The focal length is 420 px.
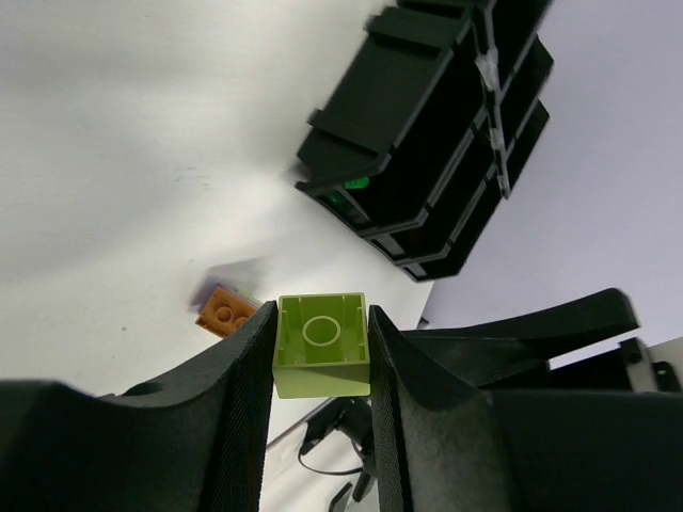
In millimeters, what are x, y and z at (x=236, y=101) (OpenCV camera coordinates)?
(-68, -103, 273)

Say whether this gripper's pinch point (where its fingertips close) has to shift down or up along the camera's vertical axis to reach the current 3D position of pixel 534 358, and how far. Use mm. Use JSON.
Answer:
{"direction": "down", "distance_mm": 34}

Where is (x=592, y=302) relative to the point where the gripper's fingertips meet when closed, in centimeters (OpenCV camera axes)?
(12.0, 0.2, 3.8)

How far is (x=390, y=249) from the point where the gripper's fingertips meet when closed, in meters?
0.354

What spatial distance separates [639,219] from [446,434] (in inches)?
28.14

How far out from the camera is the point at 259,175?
32.1 cm

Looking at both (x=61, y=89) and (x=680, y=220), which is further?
(x=680, y=220)

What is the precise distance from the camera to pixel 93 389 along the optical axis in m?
0.288

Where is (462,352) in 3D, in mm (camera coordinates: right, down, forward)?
(63, 48, 215)

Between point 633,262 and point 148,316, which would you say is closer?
point 148,316

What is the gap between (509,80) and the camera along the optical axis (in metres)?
0.398

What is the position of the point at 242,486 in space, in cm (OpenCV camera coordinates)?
(-2.2, 5.1, 9.3)

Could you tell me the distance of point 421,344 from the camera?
21.2cm

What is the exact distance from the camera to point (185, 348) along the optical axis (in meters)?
0.342

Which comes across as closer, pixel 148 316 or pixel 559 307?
pixel 559 307

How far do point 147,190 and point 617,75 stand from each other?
0.642m

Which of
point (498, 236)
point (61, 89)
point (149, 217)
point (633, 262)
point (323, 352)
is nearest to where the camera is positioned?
point (323, 352)

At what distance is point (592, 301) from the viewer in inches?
7.40

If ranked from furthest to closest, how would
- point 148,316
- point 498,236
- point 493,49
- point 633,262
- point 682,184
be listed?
point 498,236
point 633,262
point 682,184
point 493,49
point 148,316

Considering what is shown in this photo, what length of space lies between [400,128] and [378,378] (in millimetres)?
232

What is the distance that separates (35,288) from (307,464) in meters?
0.620

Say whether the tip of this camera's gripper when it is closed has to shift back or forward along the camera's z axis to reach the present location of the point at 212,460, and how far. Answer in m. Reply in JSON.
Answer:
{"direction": "back", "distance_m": 0.078}

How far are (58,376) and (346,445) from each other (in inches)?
27.71

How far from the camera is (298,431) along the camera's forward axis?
60.0 cm

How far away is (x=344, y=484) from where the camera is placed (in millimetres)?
1015

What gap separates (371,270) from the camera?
561mm

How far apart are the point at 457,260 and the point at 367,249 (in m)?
0.164
